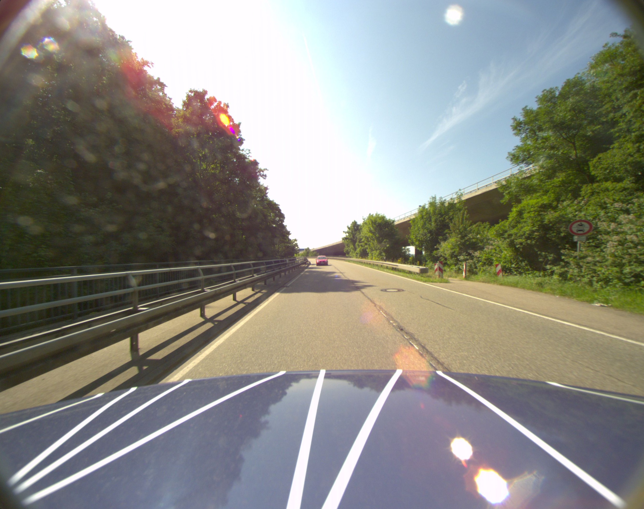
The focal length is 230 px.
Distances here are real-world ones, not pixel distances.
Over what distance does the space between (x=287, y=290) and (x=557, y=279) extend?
11102mm

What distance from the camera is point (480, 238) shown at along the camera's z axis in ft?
59.4

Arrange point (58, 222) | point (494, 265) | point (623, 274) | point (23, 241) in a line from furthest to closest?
point (494, 265)
point (58, 222)
point (23, 241)
point (623, 274)

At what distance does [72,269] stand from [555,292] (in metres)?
19.9

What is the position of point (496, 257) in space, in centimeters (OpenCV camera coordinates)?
(1022, 3, 1335)

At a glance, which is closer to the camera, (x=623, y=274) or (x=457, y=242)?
(x=623, y=274)

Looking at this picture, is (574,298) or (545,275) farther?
(545,275)

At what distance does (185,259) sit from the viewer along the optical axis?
24868mm

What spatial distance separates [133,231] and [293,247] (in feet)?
156

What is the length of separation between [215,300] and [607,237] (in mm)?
12887

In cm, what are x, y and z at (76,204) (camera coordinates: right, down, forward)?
(-1282, -273, 1175)

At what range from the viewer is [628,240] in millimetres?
7208

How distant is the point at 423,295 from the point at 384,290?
1755 millimetres

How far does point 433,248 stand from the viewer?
24000mm

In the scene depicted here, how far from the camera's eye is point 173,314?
3933 millimetres

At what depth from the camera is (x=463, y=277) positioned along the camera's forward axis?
1575cm

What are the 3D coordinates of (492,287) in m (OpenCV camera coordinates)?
(9.12, 1.66, 12.20)

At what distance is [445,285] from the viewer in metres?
12.1

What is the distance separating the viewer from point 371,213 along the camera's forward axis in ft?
152

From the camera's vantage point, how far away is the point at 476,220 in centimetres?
3748

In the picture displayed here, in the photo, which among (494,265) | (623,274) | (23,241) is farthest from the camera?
(494,265)

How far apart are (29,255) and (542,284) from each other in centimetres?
2070
